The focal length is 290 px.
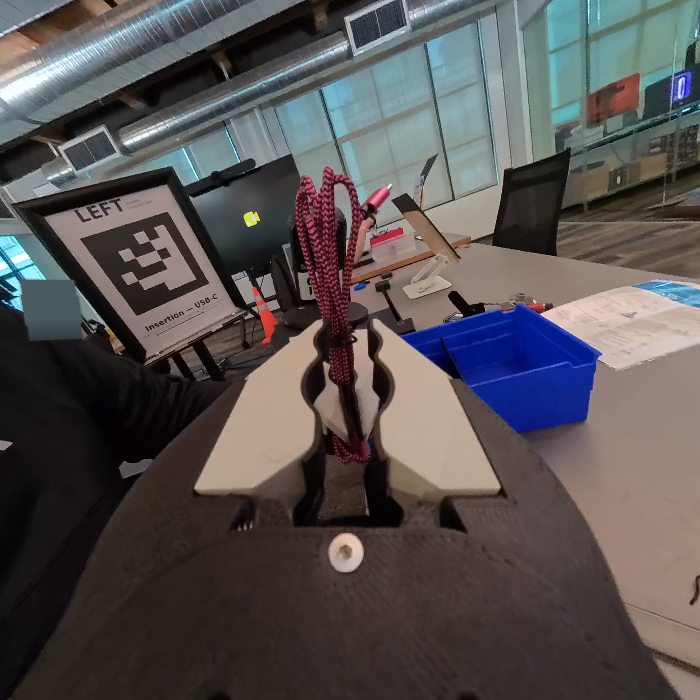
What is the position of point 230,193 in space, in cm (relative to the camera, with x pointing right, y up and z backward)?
(-136.4, 179.4, -336.5)

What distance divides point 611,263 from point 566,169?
5.849 ft

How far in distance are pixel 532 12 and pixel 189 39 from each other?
392.0cm

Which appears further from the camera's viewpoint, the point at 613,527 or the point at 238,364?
the point at 238,364

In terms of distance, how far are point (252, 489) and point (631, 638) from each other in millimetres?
67

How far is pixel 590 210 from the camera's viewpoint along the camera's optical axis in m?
4.264

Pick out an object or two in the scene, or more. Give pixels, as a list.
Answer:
- pink metal plug (377, 197)

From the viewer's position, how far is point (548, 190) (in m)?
1.319

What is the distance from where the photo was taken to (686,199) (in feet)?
9.315

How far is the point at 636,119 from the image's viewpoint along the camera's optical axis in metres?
3.890

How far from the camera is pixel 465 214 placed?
15.846 feet

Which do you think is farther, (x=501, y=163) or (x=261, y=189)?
(x=501, y=163)

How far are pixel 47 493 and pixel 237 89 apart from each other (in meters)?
4.802

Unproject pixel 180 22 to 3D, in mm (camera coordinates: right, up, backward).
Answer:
(-1313, 2540, -2277)

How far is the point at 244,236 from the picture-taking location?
11.576 feet

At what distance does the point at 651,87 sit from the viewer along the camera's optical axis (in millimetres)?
3762

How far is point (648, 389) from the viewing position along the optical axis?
1.281ft

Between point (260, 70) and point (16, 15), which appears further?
point (260, 70)
